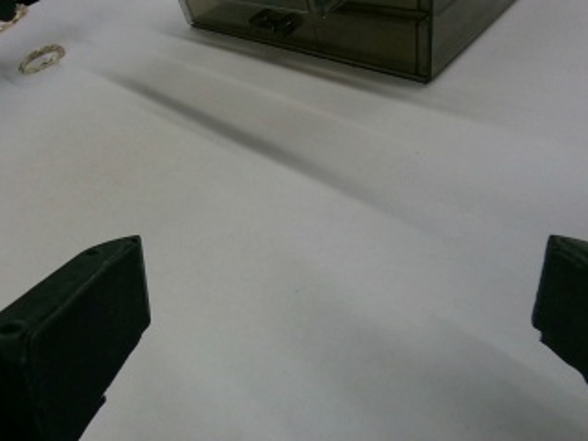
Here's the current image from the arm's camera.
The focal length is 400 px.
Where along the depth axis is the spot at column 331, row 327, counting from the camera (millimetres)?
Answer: 138mm
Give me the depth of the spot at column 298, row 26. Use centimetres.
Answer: 25.9cm
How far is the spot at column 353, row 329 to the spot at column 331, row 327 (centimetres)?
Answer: 0.8cm
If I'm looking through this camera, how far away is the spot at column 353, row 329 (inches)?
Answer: 5.3in
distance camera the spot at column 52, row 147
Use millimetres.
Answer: 267mm
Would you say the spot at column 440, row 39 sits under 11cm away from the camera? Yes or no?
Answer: no
